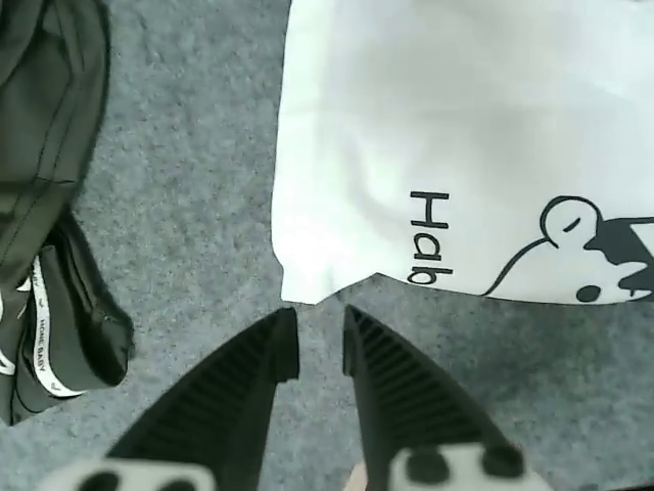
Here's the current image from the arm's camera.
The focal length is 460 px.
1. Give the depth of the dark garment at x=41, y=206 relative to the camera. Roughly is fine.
roughly 22 centimeters
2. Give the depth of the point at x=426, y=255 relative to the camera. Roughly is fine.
roughly 23 centimeters
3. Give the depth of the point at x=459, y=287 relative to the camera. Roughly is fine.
roughly 23 centimeters
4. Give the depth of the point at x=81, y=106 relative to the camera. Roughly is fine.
roughly 22 centimeters
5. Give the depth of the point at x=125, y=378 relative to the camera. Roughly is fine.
roughly 26 centimeters
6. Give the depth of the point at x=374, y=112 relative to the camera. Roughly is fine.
roughly 22 centimeters
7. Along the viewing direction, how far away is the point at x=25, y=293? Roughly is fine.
roughly 23 centimeters
